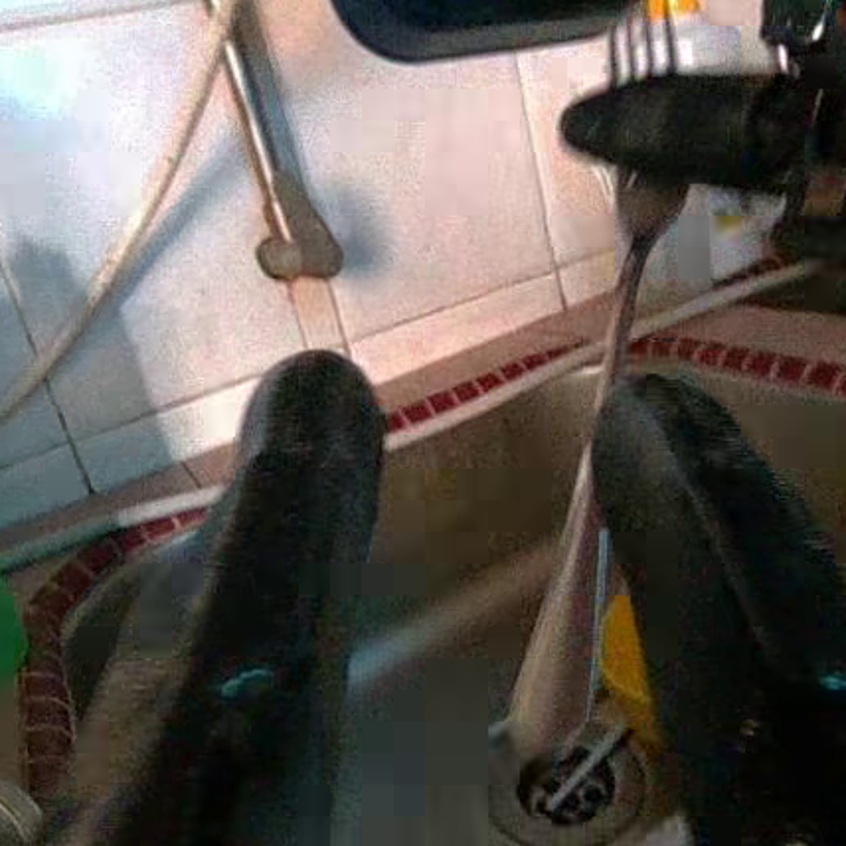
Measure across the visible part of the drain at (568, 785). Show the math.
Real span: about 8.1 cm
Endpoints: (489, 785), (649, 785)
Span in pixels = 649 - 489 = 160 px
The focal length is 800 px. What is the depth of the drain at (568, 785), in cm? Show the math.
Depth = focal length * real span / span in pixels = 800 * 8.1 / 160 = 40.5 cm
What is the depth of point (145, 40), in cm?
47.1
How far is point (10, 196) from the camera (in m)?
0.451
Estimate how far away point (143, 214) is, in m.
0.460
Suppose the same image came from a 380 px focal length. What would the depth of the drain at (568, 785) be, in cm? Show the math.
Depth = focal length * real span / span in pixels = 380 * 8.1 / 160 = 19.2 cm
